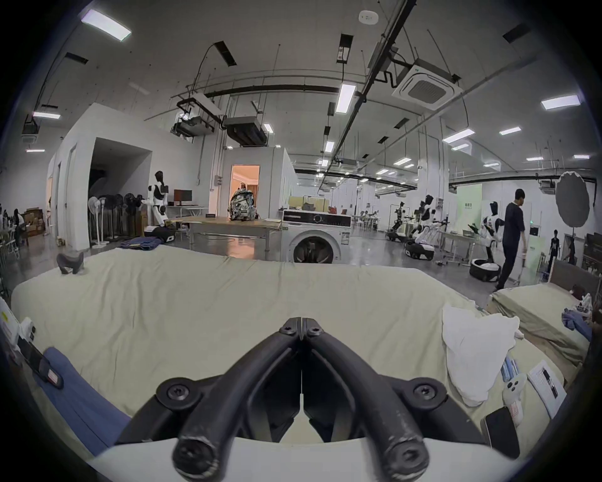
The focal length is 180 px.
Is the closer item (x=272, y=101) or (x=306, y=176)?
(x=272, y=101)

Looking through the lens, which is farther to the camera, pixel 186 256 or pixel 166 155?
pixel 166 155

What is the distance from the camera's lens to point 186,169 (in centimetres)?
506.6

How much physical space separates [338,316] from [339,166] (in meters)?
8.363

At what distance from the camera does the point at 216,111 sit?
365.6 cm

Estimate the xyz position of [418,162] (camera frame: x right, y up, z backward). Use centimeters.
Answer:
(466.8, 313.8, -564.9)

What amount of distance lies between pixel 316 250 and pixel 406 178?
25.396 feet

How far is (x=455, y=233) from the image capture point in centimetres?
343.7

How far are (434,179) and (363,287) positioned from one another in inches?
269.98

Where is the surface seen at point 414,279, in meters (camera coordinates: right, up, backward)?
(0.604, -0.202, -0.811)

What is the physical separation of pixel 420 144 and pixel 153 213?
948.3 cm

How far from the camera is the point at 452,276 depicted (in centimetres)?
253.3

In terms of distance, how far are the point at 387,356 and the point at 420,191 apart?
721.6 centimetres

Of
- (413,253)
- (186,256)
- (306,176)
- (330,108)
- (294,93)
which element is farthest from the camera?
(306,176)

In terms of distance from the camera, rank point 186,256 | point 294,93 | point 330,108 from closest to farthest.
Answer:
point 186,256, point 294,93, point 330,108

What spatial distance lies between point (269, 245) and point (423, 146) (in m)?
7.154

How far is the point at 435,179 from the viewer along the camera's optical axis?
5.097m

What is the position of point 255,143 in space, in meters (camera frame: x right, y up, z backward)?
(-1.650, 3.553, -5.758)

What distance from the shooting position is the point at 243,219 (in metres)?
1.454

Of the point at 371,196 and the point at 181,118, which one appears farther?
the point at 371,196

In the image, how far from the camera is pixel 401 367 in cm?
28.4

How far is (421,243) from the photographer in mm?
3625

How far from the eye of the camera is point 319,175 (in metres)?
7.747
